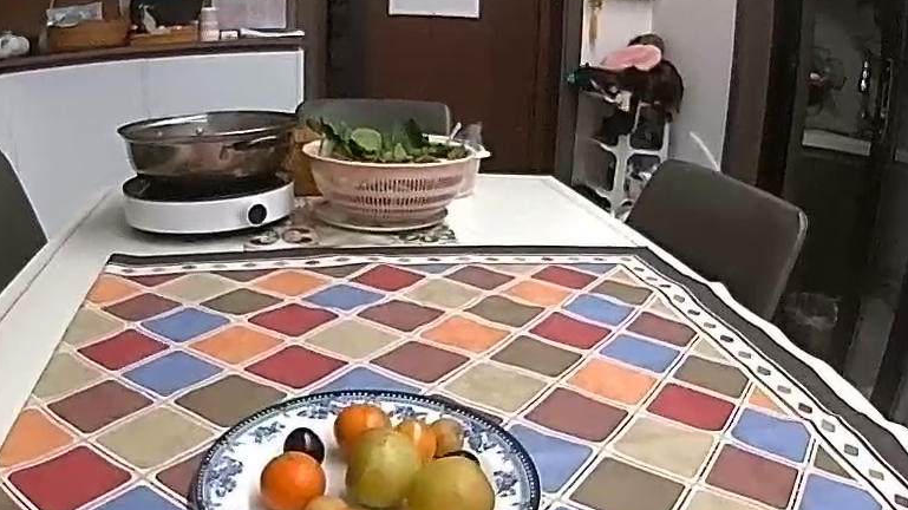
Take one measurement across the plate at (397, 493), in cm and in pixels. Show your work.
True size ≈ 22.3 cm
Endpoints: (188, 498), (541, 491)
Apparent size = √((541 − 188)² + (498 − 491)²) = 353 px
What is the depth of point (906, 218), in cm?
136.3
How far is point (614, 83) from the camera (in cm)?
217.7
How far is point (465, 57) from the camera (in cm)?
247.5
